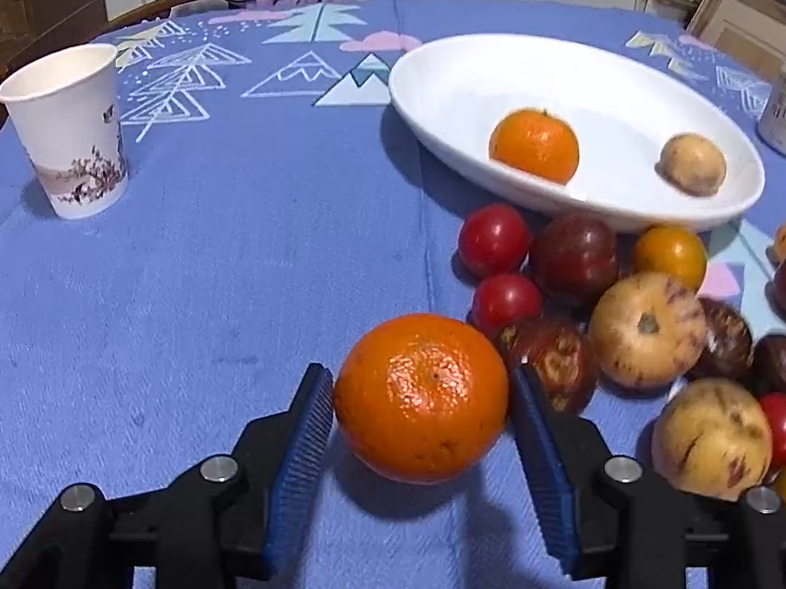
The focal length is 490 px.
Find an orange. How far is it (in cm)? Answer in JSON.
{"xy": [419, 391], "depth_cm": 10.8}
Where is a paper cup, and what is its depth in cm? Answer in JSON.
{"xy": [63, 101], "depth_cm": 18.2}
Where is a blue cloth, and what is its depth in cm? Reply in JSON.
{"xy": [32, 351], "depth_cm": 16.0}
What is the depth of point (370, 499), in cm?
14.1
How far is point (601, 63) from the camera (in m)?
0.378
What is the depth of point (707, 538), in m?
0.061
